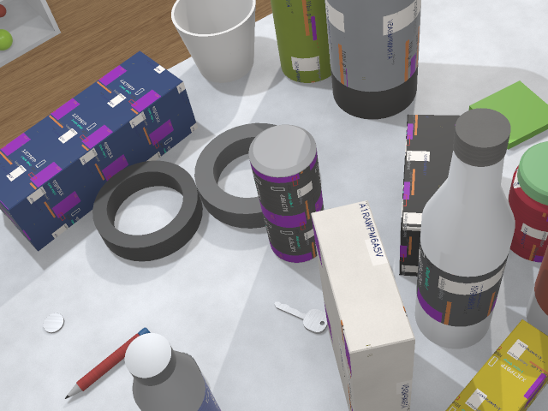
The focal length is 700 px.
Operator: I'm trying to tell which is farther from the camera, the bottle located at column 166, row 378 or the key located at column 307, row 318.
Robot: the key
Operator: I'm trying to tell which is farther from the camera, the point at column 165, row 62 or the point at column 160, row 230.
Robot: the point at column 165, row 62
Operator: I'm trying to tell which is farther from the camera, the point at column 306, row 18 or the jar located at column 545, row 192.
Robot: the point at column 306, row 18
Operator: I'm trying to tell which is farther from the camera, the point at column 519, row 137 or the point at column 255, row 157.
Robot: the point at column 519, row 137
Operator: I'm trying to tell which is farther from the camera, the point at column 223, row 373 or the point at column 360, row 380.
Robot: the point at column 223, row 373
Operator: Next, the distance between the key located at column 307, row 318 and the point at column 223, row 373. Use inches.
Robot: 3.3 in
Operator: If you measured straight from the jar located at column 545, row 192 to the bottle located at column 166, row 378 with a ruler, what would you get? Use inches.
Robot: 12.2 in
